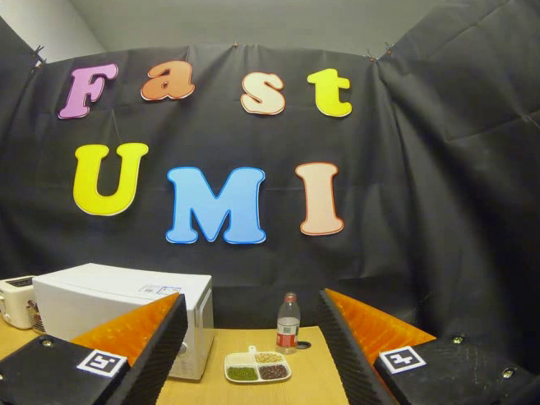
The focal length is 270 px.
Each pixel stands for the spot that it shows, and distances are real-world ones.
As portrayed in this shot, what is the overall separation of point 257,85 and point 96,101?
2.339 feet

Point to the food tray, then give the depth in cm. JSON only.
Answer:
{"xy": [256, 367], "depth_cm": 53.8}

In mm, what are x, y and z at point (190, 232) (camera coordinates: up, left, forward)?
(-118, 271, 867)

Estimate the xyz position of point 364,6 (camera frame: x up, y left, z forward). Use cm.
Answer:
(179.8, -84.0, 149.4)

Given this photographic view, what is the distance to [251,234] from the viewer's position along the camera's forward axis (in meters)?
0.900

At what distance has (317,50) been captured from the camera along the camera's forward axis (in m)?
1.107

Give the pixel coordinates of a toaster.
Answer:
(13,299)

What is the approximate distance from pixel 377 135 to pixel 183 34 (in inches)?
89.60

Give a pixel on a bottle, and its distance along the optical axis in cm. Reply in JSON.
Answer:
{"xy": [288, 324], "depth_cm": 63.9}

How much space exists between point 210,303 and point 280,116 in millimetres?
809

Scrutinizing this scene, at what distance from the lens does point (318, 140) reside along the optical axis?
1.002 metres

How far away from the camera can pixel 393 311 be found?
86.5 centimetres

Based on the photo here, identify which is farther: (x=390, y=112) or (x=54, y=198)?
(x=390, y=112)

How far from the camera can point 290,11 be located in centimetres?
169.6

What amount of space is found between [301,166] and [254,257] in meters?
0.414

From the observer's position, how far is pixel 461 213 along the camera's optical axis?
67.6cm

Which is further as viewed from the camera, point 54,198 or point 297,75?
point 297,75

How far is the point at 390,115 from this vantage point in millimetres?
1018

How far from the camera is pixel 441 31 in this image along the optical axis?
593 mm

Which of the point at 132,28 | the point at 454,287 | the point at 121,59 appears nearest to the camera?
the point at 454,287
